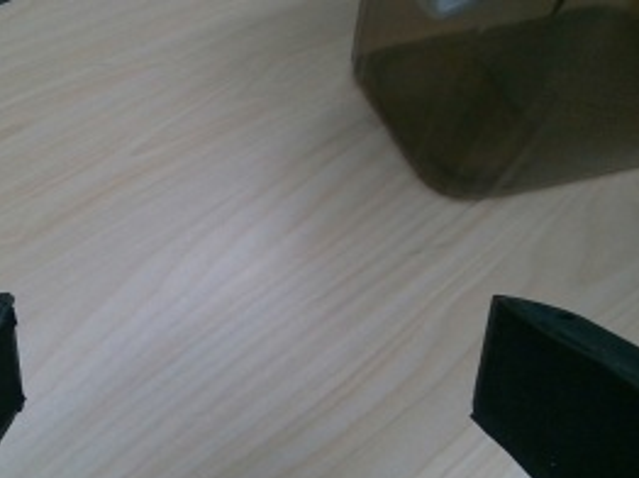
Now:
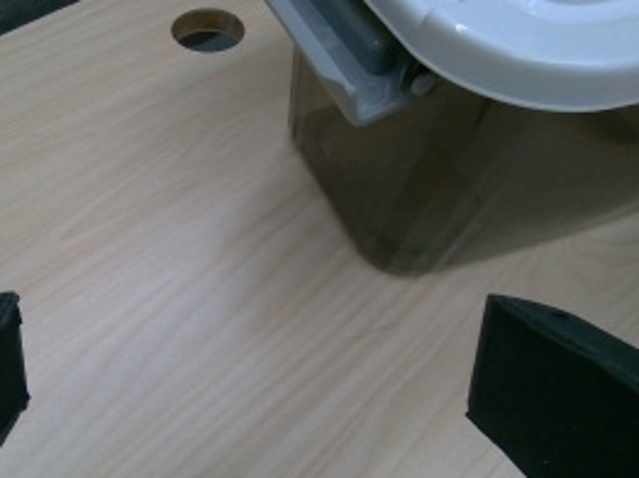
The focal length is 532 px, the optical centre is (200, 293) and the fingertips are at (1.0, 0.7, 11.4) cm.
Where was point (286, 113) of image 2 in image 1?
[349, 50]
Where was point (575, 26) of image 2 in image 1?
out of view
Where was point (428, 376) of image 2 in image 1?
[484, 290]
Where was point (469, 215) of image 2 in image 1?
[522, 143]
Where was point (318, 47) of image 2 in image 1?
out of view
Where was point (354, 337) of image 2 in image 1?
[413, 252]
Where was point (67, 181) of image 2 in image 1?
[136, 105]
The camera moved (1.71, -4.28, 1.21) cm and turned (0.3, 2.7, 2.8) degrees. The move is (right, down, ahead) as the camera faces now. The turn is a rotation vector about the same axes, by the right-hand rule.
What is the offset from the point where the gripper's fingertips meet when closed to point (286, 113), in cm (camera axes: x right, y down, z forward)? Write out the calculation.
Same point in image 1: (349, 50)
Lens distortion: small
Corrected for the turn = (349, 50) rotated by (-0.3, -2.7, -2.8) degrees = (310, 50)
Shift in y = 50 - 113 = -63 px
Pixels from centre = 50 - 293 = -243 px
Depth = (focal length × move down - pixels from centre × move ahead) / shift = (532 × (-4.28) - (-243) × 1.21) / (-63) = (-2276.96 - (-294.03)) / (-63) = -1982.93 / (-63) = 31.5 cm
Right of the camera = (x - centre x) × depth / focal length = (286 - 200) × 31.5 / 532 = 5.1 cm
Down from the camera = (y - centre y) × depth / focal length = (113 - 293) × 31.5 / 532 = -10.7 cm
From the fingertips = (right, down, depth) - fingertips = (5.1, -10.7, 31.5) - (1.0, 0.7, 11.4) = (4.1, -11.4, 20.1) cm
Would closing now pinch that exact spot? no
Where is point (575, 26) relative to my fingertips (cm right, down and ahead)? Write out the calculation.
Same point in image 1: out of view, so can't triangulate
Depth by eye ≈ 15.3 cm
Right of the camera ≈ 10.9 cm
Down from the camera ≈ -7.8 cm
From the fingertips = (right, down, depth) - fingertips = (10.9, -7.8, 15.3) - (1.0, 0.7, 11.4) = (9.9, -8.5, 3.9) cm
Would closing now pinch that exact spot? no
